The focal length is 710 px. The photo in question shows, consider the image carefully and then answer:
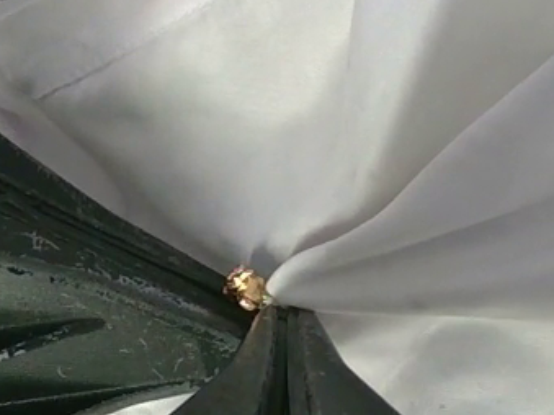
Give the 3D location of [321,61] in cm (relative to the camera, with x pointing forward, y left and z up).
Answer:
(14.7, -0.9, 3.0)

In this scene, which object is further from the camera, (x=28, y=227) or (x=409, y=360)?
(x=409, y=360)

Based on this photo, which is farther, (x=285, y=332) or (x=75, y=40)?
(x=75, y=40)

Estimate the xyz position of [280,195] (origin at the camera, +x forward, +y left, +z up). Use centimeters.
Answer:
(15.7, -0.1, 0.3)

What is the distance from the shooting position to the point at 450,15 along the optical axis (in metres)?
0.125

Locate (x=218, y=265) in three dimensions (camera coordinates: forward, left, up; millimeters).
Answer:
(168, 14, -14)

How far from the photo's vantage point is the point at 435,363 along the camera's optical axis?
0.146 meters

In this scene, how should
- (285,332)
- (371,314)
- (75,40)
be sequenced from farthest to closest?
(75,40), (371,314), (285,332)

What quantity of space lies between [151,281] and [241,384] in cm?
4.6

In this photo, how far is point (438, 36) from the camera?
12.7 cm

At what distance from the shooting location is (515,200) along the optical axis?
0.406 feet

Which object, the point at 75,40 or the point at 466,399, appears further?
the point at 75,40

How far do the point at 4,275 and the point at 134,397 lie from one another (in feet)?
0.130

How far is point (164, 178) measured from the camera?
6.85 inches

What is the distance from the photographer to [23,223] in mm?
129

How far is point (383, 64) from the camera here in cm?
13.5

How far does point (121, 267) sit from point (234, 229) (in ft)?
0.116

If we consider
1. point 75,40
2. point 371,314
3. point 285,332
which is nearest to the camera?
point 285,332

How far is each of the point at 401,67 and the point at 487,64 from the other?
0.016 metres

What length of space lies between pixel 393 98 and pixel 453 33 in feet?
0.053

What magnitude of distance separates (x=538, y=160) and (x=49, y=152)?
118 mm

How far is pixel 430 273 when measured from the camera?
0.443 feet

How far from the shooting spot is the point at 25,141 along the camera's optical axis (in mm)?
180
